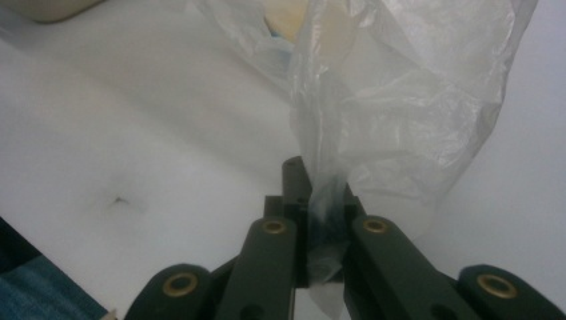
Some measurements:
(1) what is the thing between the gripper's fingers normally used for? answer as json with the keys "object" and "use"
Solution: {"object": "plastic bag", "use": "holding or carrying things"}
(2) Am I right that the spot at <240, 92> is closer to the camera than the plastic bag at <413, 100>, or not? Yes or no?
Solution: No.
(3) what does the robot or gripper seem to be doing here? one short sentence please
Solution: it seems to be handling a plastic bag over a white surface.
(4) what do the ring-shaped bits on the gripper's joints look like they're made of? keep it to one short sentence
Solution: they look like brass or a similar gold-toned metal.
